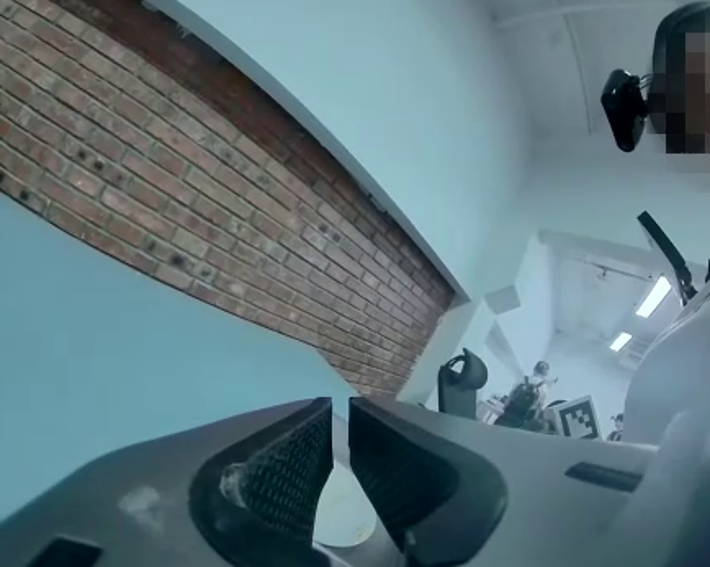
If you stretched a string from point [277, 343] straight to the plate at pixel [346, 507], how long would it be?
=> 24.5 in.
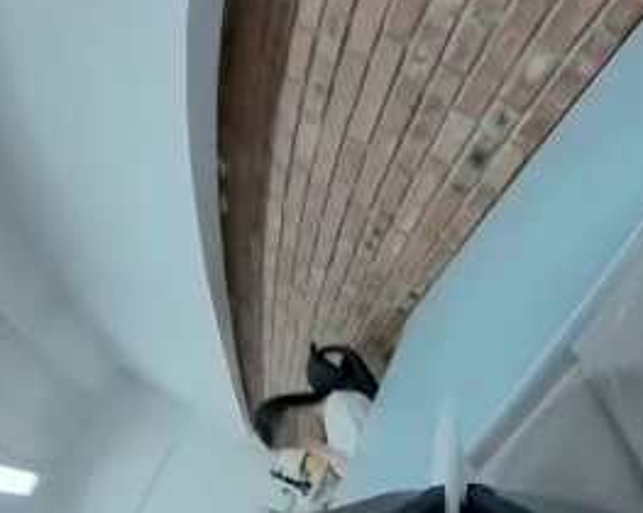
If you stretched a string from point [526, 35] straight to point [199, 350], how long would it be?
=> 80.6 in.
